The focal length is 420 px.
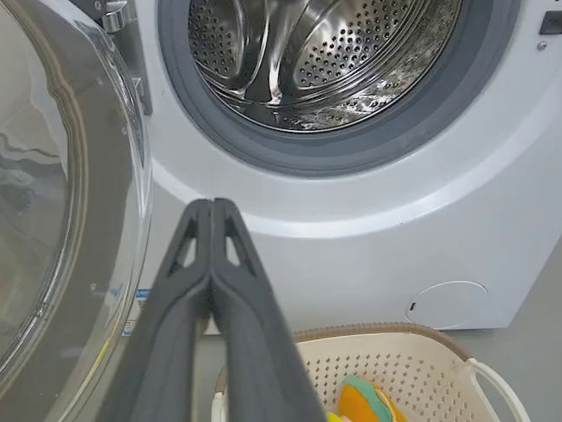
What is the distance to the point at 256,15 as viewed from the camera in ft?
2.421

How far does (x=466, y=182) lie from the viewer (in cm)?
52.1

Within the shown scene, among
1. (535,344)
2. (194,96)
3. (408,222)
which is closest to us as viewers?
(194,96)

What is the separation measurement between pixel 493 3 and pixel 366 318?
44.2 cm

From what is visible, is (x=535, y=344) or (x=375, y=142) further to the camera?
(x=535, y=344)

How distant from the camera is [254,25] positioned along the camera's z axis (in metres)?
0.749

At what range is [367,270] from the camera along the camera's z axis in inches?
23.32

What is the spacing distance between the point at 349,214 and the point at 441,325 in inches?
10.66

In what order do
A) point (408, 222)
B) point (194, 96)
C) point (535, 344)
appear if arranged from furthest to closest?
point (535, 344)
point (408, 222)
point (194, 96)

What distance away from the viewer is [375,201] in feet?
1.764

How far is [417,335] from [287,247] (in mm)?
188

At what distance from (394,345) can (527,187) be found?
0.805 ft

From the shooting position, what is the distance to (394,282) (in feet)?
2.009

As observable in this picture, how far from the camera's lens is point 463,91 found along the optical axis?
1.498 ft

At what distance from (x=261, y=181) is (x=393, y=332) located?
24.9 cm

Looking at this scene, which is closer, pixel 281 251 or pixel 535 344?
pixel 281 251

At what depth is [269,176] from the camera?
0.507m

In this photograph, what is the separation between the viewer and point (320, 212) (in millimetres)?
541

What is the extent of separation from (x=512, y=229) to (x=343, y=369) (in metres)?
0.276

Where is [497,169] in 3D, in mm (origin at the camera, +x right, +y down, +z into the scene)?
(241, -48, 505)

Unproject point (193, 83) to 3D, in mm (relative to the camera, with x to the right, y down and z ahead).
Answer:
(-91, -132, 421)

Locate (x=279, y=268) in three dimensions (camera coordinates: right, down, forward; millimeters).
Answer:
(-5, 77, 577)
